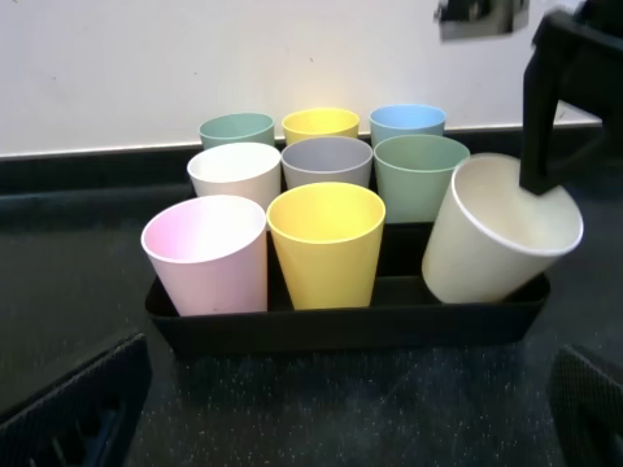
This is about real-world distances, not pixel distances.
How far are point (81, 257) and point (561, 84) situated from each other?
41.4 centimetres

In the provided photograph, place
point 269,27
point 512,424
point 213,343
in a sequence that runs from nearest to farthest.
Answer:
point 512,424
point 213,343
point 269,27

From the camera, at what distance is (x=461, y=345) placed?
0.928 feet

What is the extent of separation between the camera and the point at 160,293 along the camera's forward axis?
11.55 inches

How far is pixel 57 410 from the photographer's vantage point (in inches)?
2.70

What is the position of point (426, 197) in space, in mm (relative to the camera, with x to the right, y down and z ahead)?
(90, -28, 326)

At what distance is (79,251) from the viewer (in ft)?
1.39

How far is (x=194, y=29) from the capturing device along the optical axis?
446mm

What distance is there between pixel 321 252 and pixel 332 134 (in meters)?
0.17

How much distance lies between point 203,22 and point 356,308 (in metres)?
0.35

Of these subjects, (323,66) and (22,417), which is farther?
(323,66)

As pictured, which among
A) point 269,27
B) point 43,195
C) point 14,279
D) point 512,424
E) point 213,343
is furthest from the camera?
point 43,195

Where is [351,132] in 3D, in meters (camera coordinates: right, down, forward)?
(0.037, -0.094, 0.393)

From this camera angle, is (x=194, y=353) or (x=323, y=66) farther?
(x=323, y=66)

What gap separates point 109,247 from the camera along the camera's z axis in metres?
0.42

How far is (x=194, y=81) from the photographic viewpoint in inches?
18.63

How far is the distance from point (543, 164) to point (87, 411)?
0.24 m

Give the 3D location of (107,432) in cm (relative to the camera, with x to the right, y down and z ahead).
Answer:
(-4.1, 4.0, 8.5)

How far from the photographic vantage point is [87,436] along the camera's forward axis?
0.08 meters

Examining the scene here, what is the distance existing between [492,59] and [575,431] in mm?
476

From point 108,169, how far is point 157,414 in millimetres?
349

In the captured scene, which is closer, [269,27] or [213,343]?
[213,343]

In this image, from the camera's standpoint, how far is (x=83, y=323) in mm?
334
